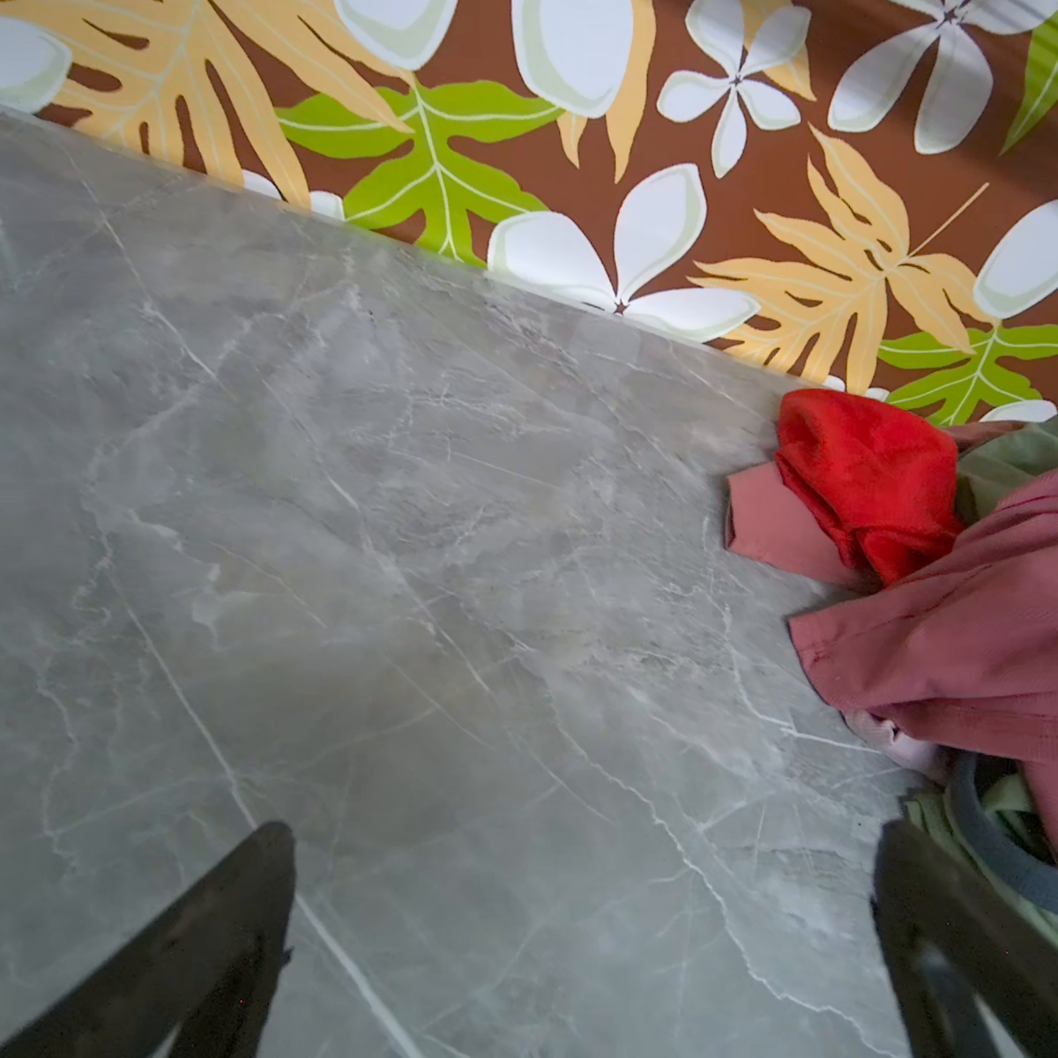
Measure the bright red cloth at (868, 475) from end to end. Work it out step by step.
Actual size ≈ 11.4 cm
Edge pixels: (868, 398), (868, 567)
Apparent size = 567 - 398 = 169 px
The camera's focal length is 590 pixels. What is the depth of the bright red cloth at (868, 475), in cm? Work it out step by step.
Distance = focal length · actual size / apparent size = 590 · 11.4 / 169 = 39.8 cm
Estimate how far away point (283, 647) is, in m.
0.24
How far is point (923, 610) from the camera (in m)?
0.30
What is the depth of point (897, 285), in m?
0.49
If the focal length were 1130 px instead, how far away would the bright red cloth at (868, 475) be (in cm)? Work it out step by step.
Distance = focal length · actual size / apparent size = 1130 · 11.4 / 169 = 76.2 cm
